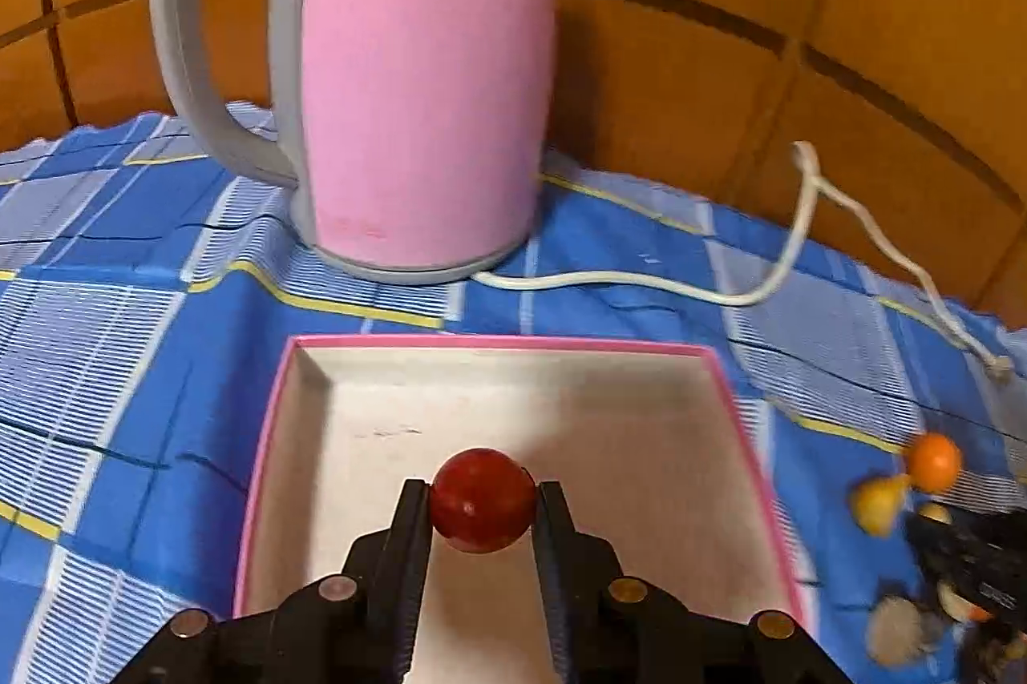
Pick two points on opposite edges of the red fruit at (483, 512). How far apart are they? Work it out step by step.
Real span: about 2.5 cm
Endpoints: (483, 448), (483, 553)
Span in the image = 553 - 448 = 105 px
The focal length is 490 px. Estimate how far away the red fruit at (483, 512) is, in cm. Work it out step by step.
Distance from the camera = focal length * real span / span in the image = 490 * 2.5 / 105 = 11.7 cm
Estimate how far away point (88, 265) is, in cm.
24.8
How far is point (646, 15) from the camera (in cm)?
28.2
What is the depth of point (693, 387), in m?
0.211
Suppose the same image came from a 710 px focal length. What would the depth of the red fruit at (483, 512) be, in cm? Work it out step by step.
Distance from the camera = focal length * real span / span in the image = 710 * 2.5 / 105 = 16.9 cm
